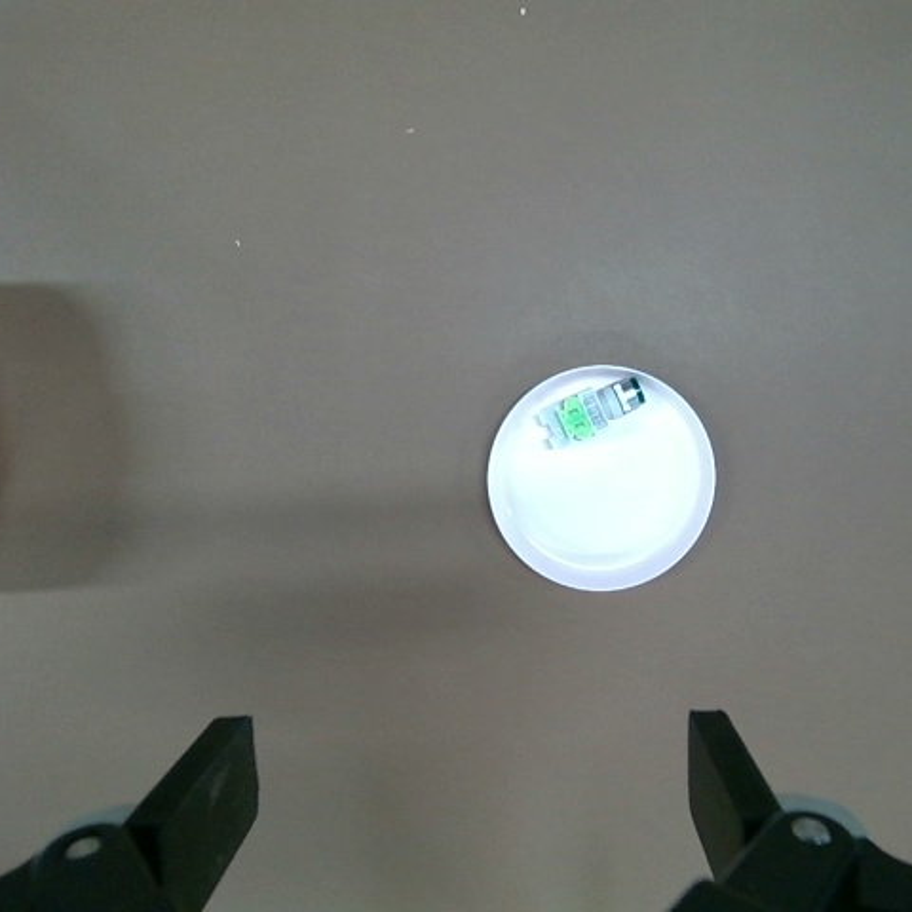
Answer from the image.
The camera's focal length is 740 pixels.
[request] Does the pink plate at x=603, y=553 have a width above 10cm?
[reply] yes
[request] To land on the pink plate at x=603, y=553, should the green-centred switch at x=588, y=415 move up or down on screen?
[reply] down
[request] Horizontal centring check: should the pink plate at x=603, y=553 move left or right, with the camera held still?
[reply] left
